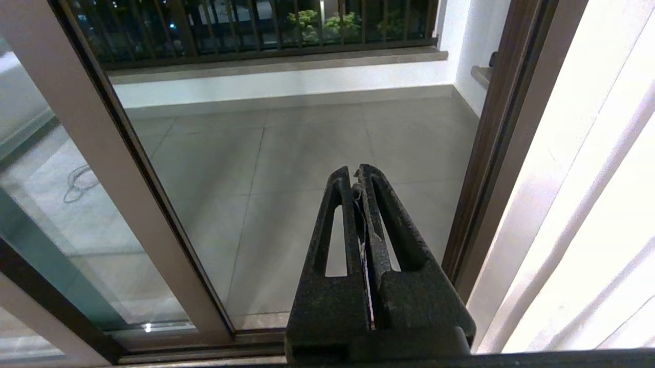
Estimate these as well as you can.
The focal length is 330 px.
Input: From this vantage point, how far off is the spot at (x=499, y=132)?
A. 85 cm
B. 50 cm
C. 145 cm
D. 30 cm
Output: B
